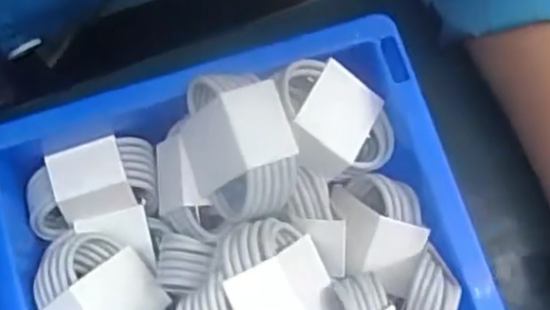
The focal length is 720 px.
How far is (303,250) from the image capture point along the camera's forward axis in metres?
0.314

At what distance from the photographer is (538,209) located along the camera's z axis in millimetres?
390

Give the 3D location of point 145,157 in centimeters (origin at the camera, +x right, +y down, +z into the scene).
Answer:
(-6.4, 0.1, 34.9)

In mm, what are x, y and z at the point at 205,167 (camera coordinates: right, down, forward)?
(-32, 6, 325)

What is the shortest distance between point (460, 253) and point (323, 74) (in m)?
0.101

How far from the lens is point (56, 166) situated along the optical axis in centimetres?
33.8

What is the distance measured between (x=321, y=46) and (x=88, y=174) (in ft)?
0.415

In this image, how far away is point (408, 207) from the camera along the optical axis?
33.4 cm

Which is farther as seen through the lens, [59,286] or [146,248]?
[146,248]

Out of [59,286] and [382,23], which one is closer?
[59,286]

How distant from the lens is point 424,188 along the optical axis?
33.4 centimetres

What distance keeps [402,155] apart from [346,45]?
0.058m

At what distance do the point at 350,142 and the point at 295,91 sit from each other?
0.035m

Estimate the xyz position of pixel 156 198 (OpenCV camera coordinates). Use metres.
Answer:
(-0.059, 0.022, 0.352)

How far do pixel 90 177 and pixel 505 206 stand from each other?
0.224 m

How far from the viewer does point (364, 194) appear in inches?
13.73

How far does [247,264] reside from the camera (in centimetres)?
28.9

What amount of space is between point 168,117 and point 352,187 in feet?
0.317

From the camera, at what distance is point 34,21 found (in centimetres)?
34.1

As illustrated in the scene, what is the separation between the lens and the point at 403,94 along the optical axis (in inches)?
13.23
